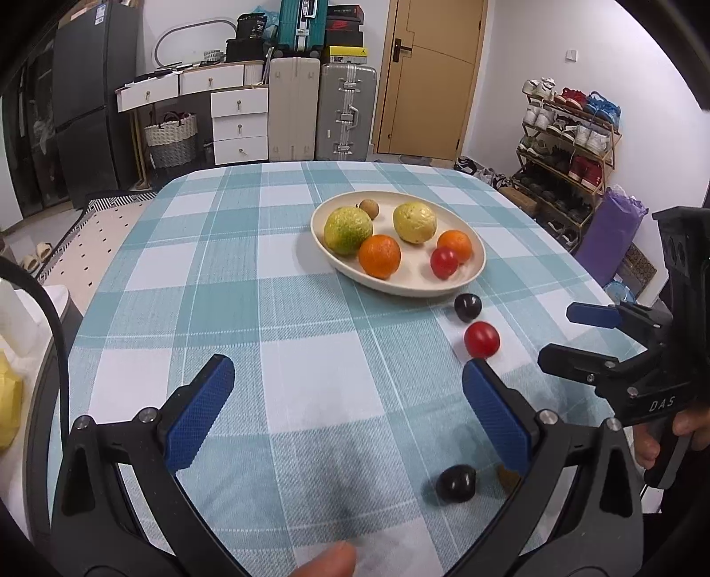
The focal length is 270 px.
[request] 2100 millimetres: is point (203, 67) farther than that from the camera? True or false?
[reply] false
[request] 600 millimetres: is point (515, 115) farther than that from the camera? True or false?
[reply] true
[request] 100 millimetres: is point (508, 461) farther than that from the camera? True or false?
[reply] false
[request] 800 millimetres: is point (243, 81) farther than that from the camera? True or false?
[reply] true
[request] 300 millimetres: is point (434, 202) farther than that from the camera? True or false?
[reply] true
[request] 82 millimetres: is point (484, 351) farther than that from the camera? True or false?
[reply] true
